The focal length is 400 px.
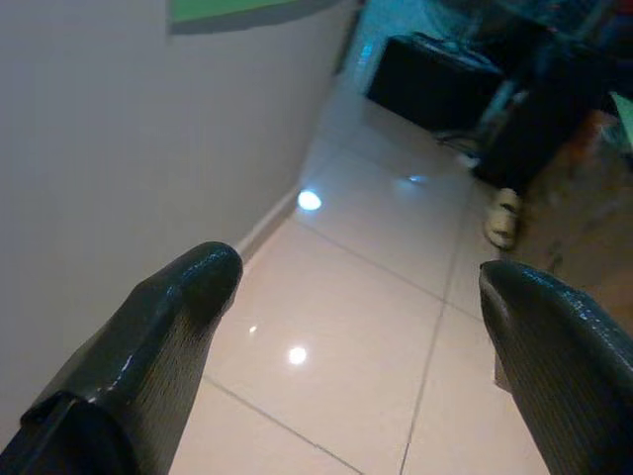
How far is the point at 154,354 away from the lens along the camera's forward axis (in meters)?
0.063

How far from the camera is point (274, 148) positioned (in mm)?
864

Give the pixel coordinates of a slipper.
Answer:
[505,219]

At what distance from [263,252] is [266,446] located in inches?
18.72

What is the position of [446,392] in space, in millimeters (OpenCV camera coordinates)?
(296, 357, 936)

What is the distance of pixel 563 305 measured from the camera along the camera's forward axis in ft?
0.244

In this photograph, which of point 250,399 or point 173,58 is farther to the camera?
point 250,399

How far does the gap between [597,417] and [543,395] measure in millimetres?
12

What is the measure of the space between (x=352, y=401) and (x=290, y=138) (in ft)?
1.973

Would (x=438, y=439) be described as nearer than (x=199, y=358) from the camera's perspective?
No

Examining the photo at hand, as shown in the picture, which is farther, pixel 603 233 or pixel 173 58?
pixel 603 233

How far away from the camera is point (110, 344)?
6.2 centimetres

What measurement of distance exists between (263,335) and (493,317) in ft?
2.822

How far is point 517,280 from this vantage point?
8.9 cm

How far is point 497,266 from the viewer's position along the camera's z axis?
0.323 ft

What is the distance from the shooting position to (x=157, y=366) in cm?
6.3

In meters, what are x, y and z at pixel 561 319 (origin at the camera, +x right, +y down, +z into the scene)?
(0.044, 0.014, 0.073)

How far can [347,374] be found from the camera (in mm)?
906
